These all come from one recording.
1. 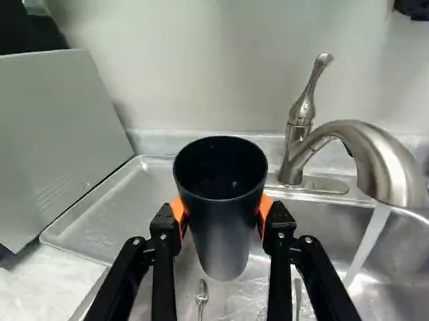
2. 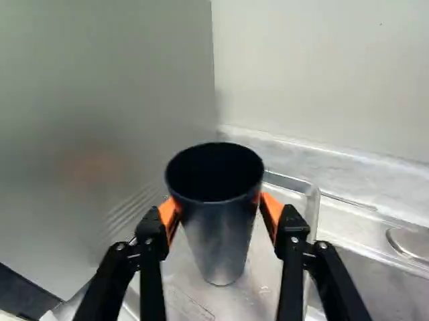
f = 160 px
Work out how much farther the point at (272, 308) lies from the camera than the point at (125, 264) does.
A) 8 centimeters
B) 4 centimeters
A) 8 centimeters
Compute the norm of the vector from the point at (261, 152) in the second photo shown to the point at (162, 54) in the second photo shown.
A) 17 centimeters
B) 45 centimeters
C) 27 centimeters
C) 27 centimeters
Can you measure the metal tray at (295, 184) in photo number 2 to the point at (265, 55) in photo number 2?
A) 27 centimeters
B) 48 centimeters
A) 27 centimeters
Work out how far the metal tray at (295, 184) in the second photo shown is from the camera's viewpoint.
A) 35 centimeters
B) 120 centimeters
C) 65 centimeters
A) 35 centimeters
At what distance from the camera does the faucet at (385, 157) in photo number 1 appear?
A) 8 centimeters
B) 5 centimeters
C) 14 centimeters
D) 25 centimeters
C) 14 centimeters
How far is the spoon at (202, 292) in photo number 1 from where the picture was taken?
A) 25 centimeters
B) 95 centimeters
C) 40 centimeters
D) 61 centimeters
C) 40 centimeters
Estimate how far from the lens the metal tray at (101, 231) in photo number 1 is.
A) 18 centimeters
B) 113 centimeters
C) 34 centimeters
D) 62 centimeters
C) 34 centimeters
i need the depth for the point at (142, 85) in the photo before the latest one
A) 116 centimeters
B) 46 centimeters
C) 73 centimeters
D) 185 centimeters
B) 46 centimeters
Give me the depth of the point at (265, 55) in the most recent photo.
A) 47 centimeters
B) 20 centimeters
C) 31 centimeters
C) 31 centimeters
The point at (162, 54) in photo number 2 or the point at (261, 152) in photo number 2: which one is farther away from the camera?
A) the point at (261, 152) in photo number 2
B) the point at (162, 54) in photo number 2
A) the point at (261, 152) in photo number 2
